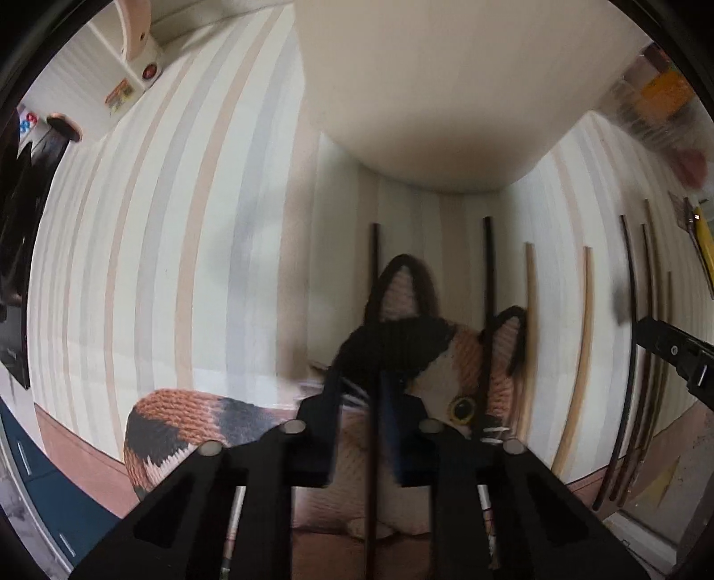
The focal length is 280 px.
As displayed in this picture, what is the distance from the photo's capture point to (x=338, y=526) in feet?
0.401

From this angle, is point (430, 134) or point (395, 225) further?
point (395, 225)

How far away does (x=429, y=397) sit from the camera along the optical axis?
12.8 centimetres

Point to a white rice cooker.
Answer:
[130, 54]

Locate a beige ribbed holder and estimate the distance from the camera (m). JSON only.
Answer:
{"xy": [437, 98], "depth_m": 0.072}

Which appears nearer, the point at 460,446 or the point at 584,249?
the point at 460,446

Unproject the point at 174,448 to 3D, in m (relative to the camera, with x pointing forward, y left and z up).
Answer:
(0.125, 0.115, -0.091)

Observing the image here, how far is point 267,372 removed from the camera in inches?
5.12

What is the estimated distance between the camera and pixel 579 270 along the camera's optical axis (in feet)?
0.440

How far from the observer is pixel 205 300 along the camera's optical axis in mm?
133

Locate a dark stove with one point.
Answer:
(18, 214)

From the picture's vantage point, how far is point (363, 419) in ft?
0.418

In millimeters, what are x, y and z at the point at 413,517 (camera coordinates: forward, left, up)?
(122, -32, -125)

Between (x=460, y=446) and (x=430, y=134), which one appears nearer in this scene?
(x=460, y=446)

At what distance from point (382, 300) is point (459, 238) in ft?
0.175

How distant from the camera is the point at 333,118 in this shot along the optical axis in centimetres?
10.9

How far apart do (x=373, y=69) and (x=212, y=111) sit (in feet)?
0.497

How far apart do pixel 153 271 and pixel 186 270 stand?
29 millimetres

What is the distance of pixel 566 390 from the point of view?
0.420 feet

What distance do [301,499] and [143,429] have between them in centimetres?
11.4
